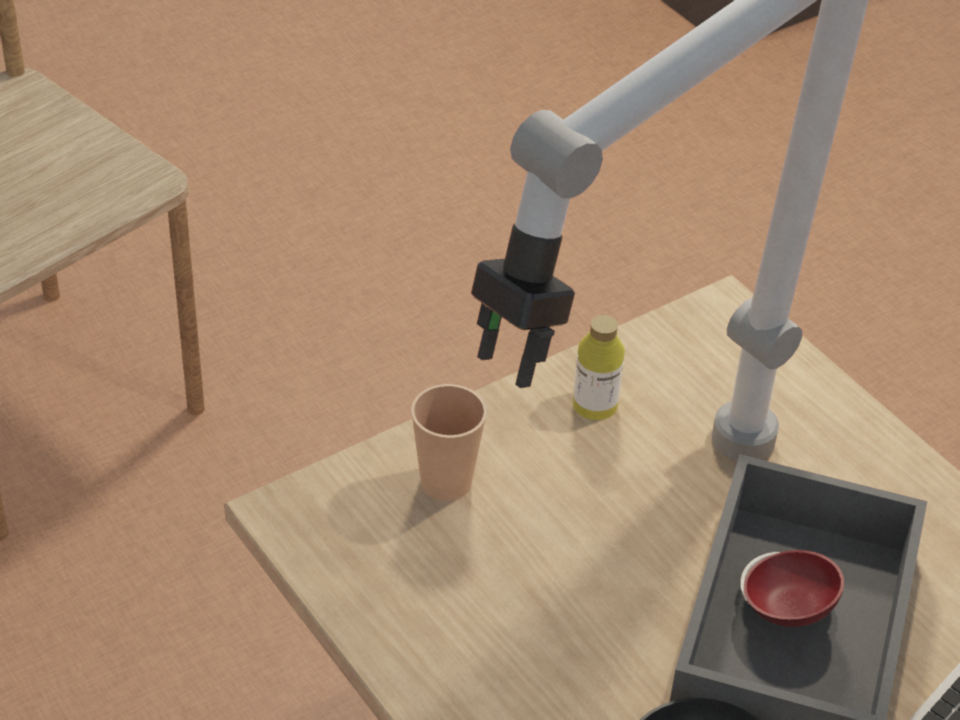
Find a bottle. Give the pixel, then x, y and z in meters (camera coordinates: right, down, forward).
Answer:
(599, 370), at (0.132, 0.012, 2.040)

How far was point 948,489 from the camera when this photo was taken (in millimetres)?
2036

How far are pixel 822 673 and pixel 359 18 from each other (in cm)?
228.9

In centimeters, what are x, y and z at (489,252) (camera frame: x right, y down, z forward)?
(1.7, -19.1, 327.5)

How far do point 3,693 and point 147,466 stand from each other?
0.458m

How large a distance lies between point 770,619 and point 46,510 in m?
1.349

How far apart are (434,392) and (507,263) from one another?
0.374m

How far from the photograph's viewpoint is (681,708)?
1.755 metres

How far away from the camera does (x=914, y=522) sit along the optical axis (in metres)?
1.897

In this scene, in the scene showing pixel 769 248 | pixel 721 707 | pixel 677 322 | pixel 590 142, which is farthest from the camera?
pixel 677 322

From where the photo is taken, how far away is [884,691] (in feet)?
5.706

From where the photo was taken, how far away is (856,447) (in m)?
2.078

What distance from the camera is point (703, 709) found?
175.8 centimetres

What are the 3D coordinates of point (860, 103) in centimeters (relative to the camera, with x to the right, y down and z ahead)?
(75.5, -50.9, 365.3)

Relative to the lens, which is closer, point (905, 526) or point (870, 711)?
point (870, 711)

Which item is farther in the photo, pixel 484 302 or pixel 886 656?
pixel 886 656

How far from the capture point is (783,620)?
1823mm

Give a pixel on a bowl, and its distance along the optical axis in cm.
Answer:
[794, 587], 189.3 cm

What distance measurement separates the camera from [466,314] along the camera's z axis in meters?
3.153
